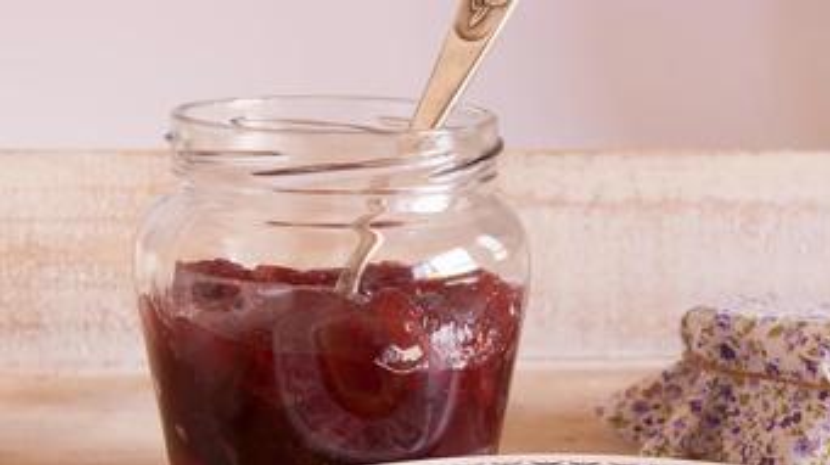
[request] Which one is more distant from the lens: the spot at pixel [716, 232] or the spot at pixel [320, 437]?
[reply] spot at pixel [716, 232]
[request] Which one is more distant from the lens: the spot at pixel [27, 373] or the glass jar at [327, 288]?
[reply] spot at pixel [27, 373]
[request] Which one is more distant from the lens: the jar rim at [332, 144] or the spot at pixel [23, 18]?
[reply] spot at pixel [23, 18]
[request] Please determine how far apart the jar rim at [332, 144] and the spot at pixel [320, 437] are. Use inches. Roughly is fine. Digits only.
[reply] 3
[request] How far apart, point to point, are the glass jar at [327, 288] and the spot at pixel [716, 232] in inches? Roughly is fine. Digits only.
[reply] 9
